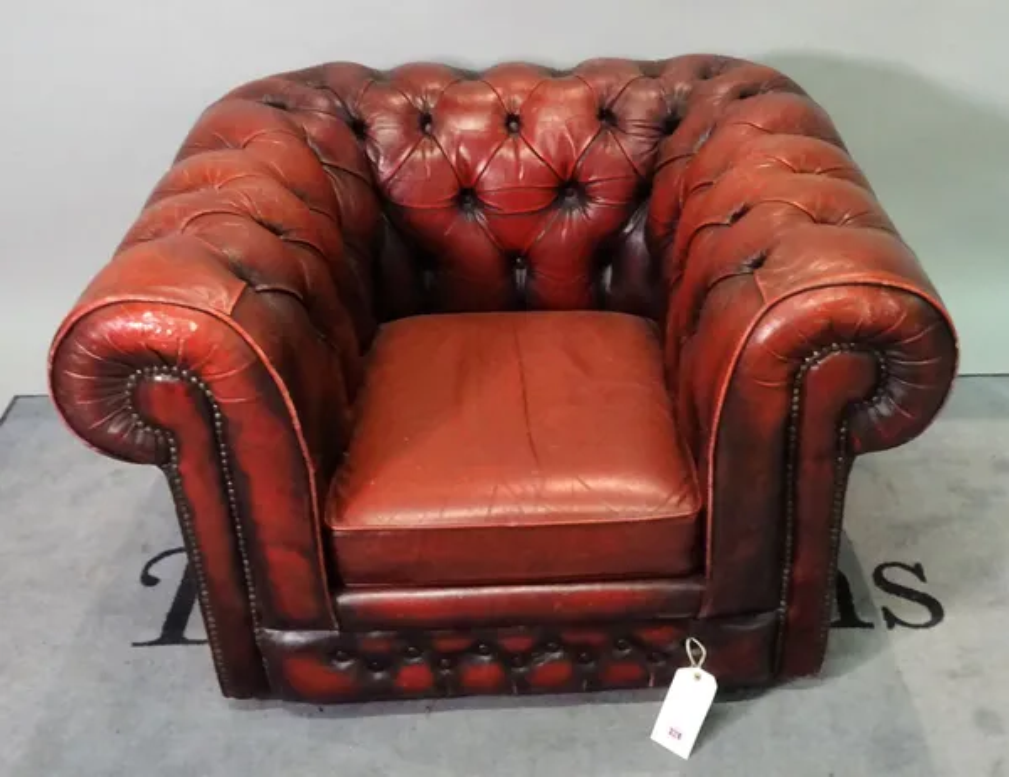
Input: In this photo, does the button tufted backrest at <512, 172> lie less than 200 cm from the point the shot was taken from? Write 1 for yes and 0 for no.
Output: 0
